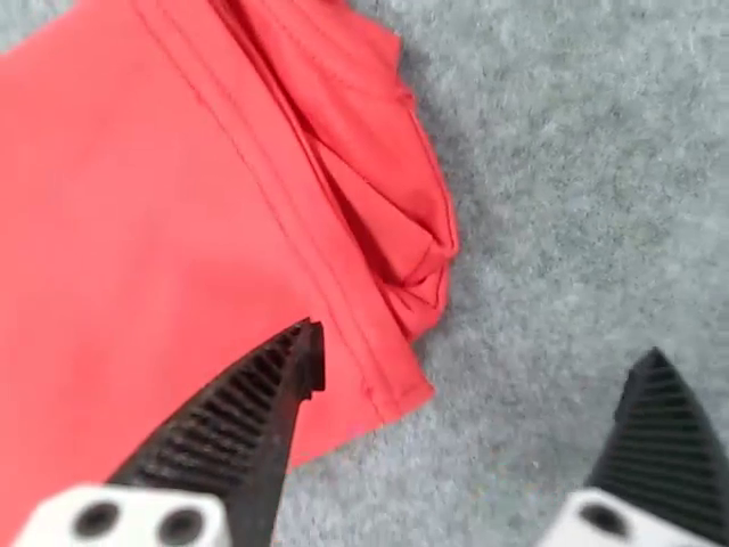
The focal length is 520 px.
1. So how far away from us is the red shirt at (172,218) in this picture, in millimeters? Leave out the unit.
166
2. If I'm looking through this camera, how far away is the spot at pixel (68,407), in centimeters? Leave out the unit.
17.4
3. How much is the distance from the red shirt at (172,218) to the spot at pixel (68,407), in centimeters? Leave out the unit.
7.3
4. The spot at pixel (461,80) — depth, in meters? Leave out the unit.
0.163
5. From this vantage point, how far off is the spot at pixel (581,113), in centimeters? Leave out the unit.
16.4
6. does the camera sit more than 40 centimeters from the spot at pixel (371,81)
No
